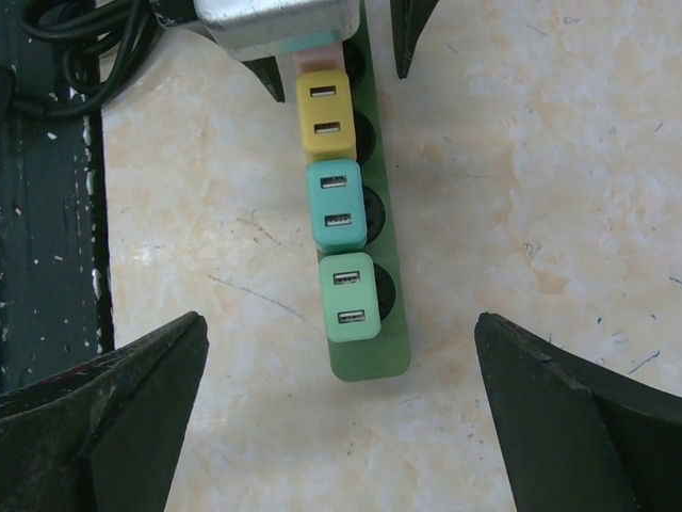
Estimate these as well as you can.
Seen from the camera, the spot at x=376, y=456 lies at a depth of 0.281 m.
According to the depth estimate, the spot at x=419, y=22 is 0.223 m from the camera.
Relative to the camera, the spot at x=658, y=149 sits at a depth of 0.291 m.
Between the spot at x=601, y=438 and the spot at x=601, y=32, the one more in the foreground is the spot at x=601, y=438.
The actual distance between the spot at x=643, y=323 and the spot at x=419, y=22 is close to 0.227 m.
